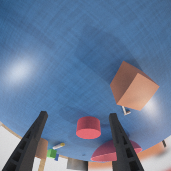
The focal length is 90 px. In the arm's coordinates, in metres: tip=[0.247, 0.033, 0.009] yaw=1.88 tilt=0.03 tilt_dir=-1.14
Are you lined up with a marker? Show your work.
Marker: at (58, 146)
Where the gripper would land: (81, 85)
Offset right in the picture ≈ -0.107 m
Offset up in the picture ≈ -0.301 m
Picture right, in the arm's axes = (cos(yaw), sin(yaw)) = (cos(1.88), sin(1.88)) = (-0.304, 0.953)
Picture up, in the arm's axes = (-sin(yaw), cos(yaw)) = (-0.953, -0.304)
Move = offset right · picture right + offset up · picture up = -0.107 · (-0.304, 0.953) + (-0.301) · (-0.953, -0.304) = (0.319, -0.010) m
New position = tip + move = (0.247, 0.033) + (0.319, -0.010) = (0.566, 0.023) m
Length of the move = √(0.319² + (-0.010)²) = 0.319 m
Lined up (within 0.02 m)? 0.319 ≥ 0.02, so no
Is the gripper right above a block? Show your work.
Block: at (132, 87)
Where the gripper would land: (81, 85)
Offset right in the picture ≈ 0.063 m
Offset up in the picture ≈ 0.028 m, after correcting for the viewing angle (in raw pixels, the point is below the landing spot)
Picture right, in the arm's axes = (cos(yaw), sin(yaw)) = (cos(1.88), sin(1.88)) = (-0.304, 0.953)
Picture up, in the arm's axes = (-sin(yaw), cos(yaw)) = (-0.953, -0.304)
Move = offset right · picture right + offset up · picture up = 0.063 · (-0.304, 0.953) + 0.028 · (-0.953, -0.304) = (-0.046, 0.052) m
New position = tip + move = (0.247, 0.033) + (-0.046, 0.052) = (0.201, 0.085) m
Length of the move = √((-0.046)² + 0.052²) = 0.069 m
Lined up (within 0.02 m)? 0.069 ≥ 0.02, so no
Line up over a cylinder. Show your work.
Cylinder: at (88, 127)
Where the gripper would land: (81, 85)
Offset right in the picture ≈ 0.015 m
Offset up in the picture ≈ -0.082 m
Picture right, in the arm's axes = (cos(yaw), sin(yaw)) = (cos(1.88), sin(1.88)) = (-0.304, 0.953)
Picture up, in the arm's axes = (-sin(yaw), cos(yaw)) = (-0.953, -0.304)
Move = offset right · picture right + offset up · picture up = 0.015 · (-0.304, 0.953) + (-0.082) · (-0.953, -0.304) = (0.074, 0.039) m
New position = tip + move = (0.247, 0.033) + (0.074, 0.039) = (0.321, 0.072) m
Length of the move = √(0.074² + 0.039²) = 0.084 m
Lined up before moving (within 0.02 m)? 0.084 ≥ 0.02, so no
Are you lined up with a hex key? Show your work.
Hex key: at (124, 110)
Where the gripper would land: (81, 85)
Offset right in the picture ≈ 0.092 m
Offset up in the picture ≈ -0.059 m
Picture right, in the arm's axes = (cos(yaw), sin(yaw)) = (cos(1.88), sin(1.88)) = (-0.304, 0.953)
Picture up, in the arm's axes = (-sin(yaw), cos(yaw)) = (-0.953, -0.304)
Move = offset right · picture right + offset up · picture up = 0.092 · (-0.304, 0.953) + (-0.059) · (-0.953, -0.304) = (0.028, 0.106) m
New position = tip + move = (0.247, 0.033) + (0.028, 0.106) = (0.275, 0.139) m
Length of the move = √(0.028² + 0.106²) = 0.110 m
Lined up (within 0.02 m)? 0.110 ≥ 0.02, so no
